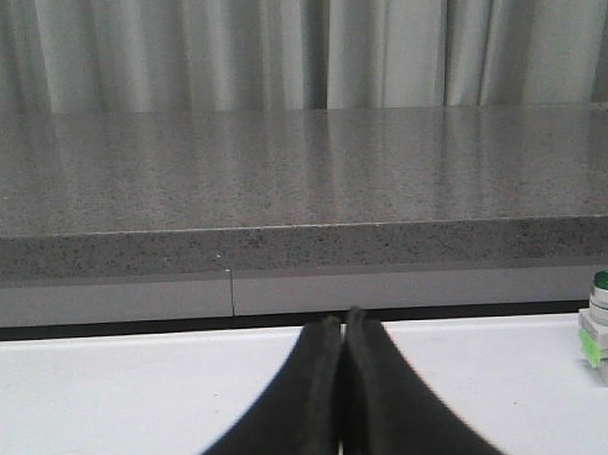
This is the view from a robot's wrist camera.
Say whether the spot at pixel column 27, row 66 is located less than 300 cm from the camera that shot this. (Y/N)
Y
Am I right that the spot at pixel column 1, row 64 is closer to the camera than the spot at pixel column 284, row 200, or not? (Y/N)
N
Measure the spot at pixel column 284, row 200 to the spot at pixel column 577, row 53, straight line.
79.3 cm
